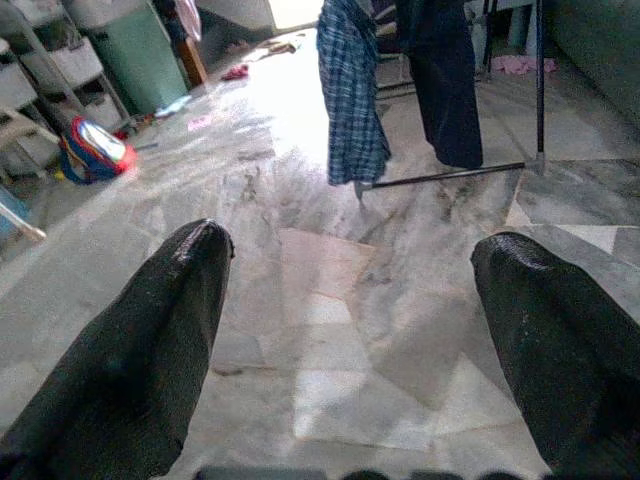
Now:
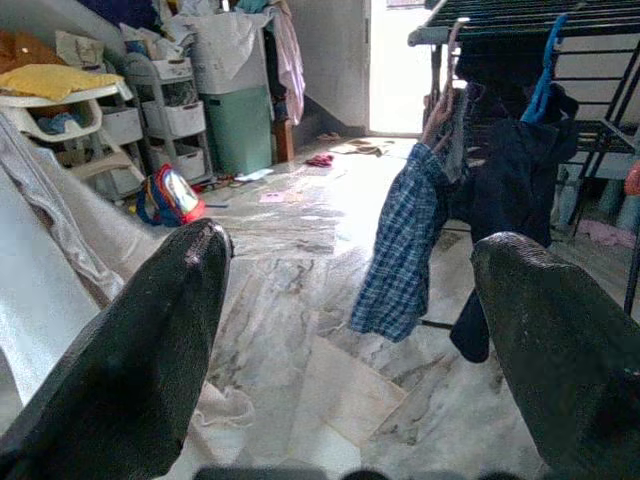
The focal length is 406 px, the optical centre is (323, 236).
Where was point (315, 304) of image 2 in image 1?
[272, 203]
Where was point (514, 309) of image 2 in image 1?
on the gripper
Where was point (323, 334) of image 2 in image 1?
[287, 225]
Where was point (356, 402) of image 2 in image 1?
[332, 268]
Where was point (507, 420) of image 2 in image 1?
[460, 240]
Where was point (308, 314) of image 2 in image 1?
[268, 213]
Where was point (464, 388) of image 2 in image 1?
[420, 228]
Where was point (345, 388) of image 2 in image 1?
[319, 260]
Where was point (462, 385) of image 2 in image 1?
[418, 226]
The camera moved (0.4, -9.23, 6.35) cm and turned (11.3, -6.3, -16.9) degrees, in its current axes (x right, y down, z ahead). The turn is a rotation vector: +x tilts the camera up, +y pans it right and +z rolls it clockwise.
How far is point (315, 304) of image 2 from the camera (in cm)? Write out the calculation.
In image 1: (272, 203)
Lens distortion: small
With the camera's turn undone = (272, 203) rotated by (-11.3, 6.3, 16.9) degrees = (316, 275)
Disparity in y = 275 - 304 = -29 px
Pixels from centre = 275 - 236 = 39 px
Depth = (focal length * move down - pixels from centre * move ahead) / disparity = (406 * (-9.23) - 39 * 6.35) / (-29) = (-3747.38 - 247.65) / (-29) = -3995.03 / (-29) = 137.8 cm
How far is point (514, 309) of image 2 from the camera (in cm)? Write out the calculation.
In image 1: it moves with the camera, so can't triangulate
Depth ~ 8.3 cm
